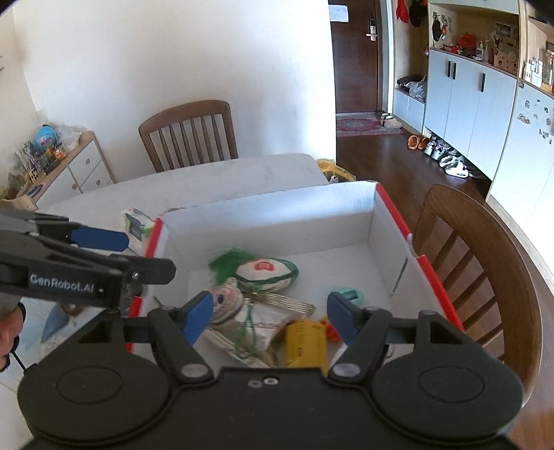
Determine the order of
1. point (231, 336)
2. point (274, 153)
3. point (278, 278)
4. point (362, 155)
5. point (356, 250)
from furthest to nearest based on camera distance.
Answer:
point (362, 155) > point (274, 153) > point (356, 250) > point (278, 278) > point (231, 336)

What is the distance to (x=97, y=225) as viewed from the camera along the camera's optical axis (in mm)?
502

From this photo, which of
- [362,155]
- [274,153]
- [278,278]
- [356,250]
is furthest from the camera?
[362,155]

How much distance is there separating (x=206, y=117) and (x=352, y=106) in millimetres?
2226

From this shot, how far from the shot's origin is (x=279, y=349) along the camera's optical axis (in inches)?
9.87

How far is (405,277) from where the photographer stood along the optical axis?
0.806 ft

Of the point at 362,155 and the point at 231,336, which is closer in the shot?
the point at 231,336

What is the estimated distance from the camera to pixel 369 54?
2207 mm

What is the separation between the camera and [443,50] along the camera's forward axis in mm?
1354

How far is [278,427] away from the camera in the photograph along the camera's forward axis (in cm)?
4.0

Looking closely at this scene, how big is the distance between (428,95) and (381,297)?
239.3 centimetres

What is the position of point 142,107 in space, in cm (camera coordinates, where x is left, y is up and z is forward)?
(64.2, 63.5, 105.0)

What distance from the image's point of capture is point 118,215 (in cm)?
51.4

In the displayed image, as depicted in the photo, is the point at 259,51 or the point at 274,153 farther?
the point at 274,153

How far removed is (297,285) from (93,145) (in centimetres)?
134.4

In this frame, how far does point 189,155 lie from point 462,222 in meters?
1.188

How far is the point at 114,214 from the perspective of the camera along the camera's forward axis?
51.9 cm

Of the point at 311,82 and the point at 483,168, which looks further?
the point at 483,168

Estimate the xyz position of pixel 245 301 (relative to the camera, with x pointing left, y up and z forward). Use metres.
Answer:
(0.028, -0.070, 0.269)

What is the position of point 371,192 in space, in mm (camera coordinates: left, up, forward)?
(-125, 54, 303)

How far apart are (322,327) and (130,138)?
1.344 meters

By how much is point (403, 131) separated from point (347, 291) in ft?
8.859

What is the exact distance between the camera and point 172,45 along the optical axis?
86.8 cm
